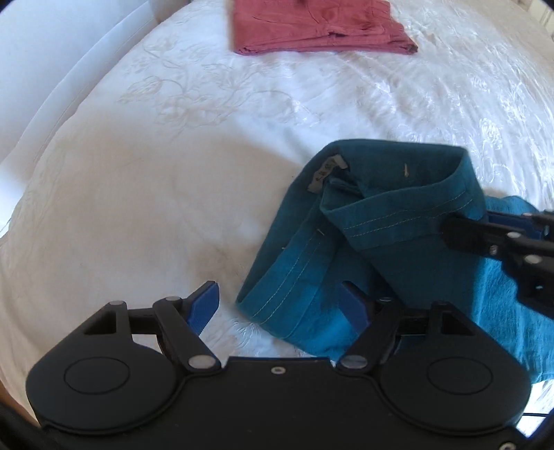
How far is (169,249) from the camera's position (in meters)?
0.211

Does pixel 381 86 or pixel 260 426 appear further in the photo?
pixel 381 86

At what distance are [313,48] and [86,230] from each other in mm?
369

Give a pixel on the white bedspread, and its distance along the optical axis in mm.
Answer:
[172,172], 239 mm

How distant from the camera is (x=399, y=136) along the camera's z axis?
26.8 centimetres

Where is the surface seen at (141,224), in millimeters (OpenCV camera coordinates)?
(-125, -2, 213)

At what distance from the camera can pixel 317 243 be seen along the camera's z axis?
20.2 cm

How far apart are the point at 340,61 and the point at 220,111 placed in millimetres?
194

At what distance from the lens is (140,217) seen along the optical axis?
215 millimetres

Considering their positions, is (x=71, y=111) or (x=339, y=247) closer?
(x=339, y=247)

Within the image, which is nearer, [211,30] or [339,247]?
[339,247]

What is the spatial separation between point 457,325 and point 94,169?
31.9cm

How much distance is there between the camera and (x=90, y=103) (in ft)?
0.852

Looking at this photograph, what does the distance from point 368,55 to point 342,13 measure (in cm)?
11.1

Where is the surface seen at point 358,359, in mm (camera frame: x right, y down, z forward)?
(21, 35, 61)

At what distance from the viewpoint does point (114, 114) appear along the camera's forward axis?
0.255 m

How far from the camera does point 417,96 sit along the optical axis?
0.955ft

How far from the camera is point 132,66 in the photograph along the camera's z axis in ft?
0.931
